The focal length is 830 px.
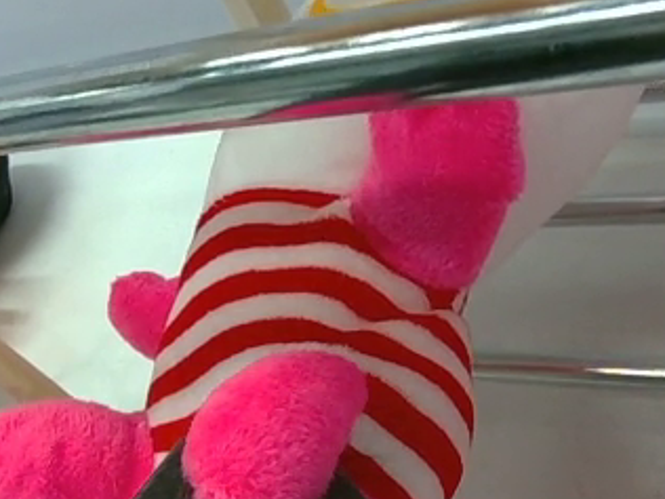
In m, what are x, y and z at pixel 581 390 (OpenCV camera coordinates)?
(0.076, 0.043, 0.257)

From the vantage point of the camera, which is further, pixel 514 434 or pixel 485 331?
pixel 485 331

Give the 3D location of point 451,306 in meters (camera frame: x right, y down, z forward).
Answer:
(0.022, 0.011, 0.155)

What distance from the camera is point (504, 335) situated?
0.910 ft

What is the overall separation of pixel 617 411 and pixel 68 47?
38.1 cm

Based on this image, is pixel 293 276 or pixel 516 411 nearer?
pixel 293 276

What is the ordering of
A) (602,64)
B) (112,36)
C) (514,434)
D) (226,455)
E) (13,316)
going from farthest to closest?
(112,36), (13,316), (514,434), (226,455), (602,64)

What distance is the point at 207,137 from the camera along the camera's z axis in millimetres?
414

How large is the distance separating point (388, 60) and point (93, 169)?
0.380 metres

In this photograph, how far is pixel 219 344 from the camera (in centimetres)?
14.4

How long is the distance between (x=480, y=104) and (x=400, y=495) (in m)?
0.067

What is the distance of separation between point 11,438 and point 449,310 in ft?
0.277

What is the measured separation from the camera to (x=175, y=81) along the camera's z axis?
92 mm

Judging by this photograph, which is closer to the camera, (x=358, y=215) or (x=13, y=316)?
(x=358, y=215)

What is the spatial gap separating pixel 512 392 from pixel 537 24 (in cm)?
20.5

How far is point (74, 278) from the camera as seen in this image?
15.25 inches

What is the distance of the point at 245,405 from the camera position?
0.364ft

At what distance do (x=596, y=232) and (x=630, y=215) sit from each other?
1.2 centimetres

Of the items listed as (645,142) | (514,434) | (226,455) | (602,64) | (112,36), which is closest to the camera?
(602,64)

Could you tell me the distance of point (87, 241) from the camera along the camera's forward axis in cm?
40.2

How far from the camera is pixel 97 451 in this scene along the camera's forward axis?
5.72 inches

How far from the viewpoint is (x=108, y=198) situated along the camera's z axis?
416mm

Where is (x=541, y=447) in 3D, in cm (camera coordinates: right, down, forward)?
(6.3, 6.0, 25.1)
